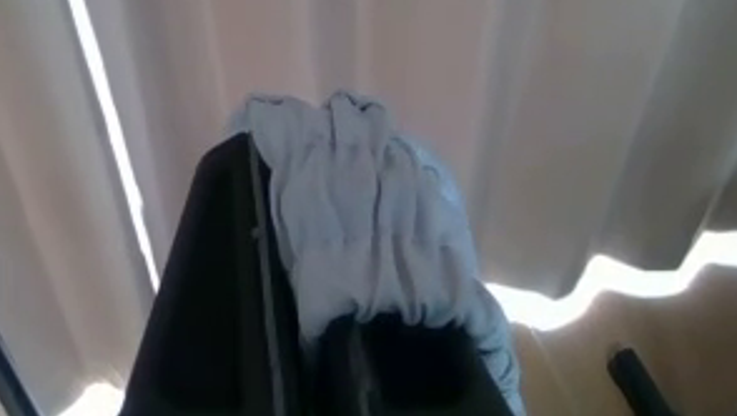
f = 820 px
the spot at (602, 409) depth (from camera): 1205 mm.
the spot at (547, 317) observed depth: 1288 mm.
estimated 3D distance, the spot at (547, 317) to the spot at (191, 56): 718 mm.
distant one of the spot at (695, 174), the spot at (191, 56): The spot at (695, 174).
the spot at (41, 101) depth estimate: 793 mm.
